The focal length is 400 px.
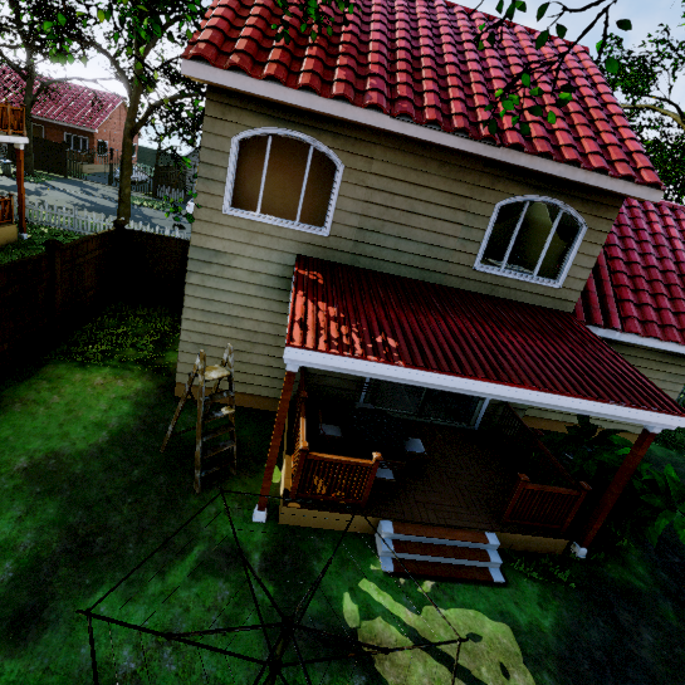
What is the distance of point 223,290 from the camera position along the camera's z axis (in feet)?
25.8

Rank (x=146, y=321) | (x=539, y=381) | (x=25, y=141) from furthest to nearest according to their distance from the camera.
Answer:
1. (x=25, y=141)
2. (x=146, y=321)
3. (x=539, y=381)

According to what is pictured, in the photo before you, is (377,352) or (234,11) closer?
(377,352)

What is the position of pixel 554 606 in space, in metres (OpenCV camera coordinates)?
(3.21, 3.97, 6.40)

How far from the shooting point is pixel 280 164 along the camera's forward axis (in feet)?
31.8

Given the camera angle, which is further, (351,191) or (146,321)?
(146,321)

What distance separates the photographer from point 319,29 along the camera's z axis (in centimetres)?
688

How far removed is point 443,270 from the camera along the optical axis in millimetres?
8084

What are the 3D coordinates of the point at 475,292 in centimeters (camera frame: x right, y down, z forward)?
(276, -107, 836)

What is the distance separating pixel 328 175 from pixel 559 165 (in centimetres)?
523

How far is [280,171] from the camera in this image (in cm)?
977

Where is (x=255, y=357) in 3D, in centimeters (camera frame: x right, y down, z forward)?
(-185, 29, 852)

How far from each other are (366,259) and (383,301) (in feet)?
4.64

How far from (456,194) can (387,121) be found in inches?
77.0

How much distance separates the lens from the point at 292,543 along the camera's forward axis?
20.4 ft

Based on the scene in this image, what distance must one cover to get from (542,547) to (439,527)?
2.01 m

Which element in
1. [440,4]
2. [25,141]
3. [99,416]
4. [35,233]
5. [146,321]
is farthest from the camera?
[35,233]

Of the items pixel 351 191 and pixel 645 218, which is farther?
pixel 645 218

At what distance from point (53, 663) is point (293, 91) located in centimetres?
781

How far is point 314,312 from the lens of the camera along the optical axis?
19.2 feet

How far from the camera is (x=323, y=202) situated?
33.4 feet

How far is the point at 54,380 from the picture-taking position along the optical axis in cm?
825

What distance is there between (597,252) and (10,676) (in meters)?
10.7
